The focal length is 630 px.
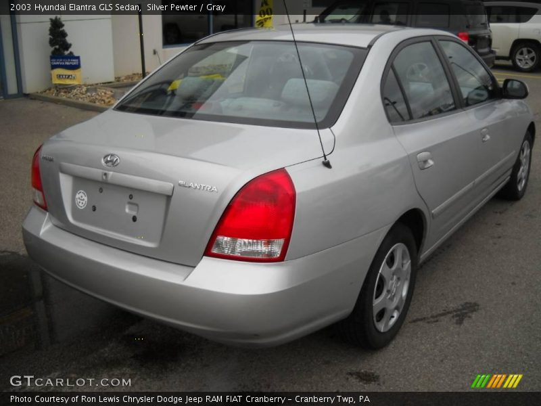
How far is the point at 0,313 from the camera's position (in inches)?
146

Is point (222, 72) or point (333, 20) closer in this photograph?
point (222, 72)

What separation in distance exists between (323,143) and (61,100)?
25.5 ft

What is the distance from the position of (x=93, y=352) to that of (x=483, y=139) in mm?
2909

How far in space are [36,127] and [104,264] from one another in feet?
20.5

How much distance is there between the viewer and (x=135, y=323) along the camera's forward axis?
143 inches

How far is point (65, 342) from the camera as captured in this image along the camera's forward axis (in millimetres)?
3424

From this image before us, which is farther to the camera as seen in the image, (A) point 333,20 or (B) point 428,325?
(A) point 333,20

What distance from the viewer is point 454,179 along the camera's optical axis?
12.9ft

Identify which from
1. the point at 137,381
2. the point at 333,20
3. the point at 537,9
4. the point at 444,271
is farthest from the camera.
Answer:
the point at 537,9

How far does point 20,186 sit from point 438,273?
3952mm

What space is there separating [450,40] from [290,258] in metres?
2.58

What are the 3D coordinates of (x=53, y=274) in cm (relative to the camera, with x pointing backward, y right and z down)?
(-315, -108, 36)

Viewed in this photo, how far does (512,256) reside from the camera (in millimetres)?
4703

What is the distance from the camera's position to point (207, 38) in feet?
14.1

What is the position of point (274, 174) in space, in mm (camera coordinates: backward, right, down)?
(-2654, 16, -121)

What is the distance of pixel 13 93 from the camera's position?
33.1 feet

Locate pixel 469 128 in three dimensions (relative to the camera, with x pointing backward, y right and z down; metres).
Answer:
(-4.17, 1.32, -0.49)

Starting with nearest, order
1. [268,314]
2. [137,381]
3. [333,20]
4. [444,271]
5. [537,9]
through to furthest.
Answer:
[268,314] < [137,381] < [444,271] < [333,20] < [537,9]

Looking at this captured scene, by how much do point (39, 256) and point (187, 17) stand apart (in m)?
11.5

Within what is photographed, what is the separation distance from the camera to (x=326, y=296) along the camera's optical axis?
2.81 m

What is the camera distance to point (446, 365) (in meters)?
3.25
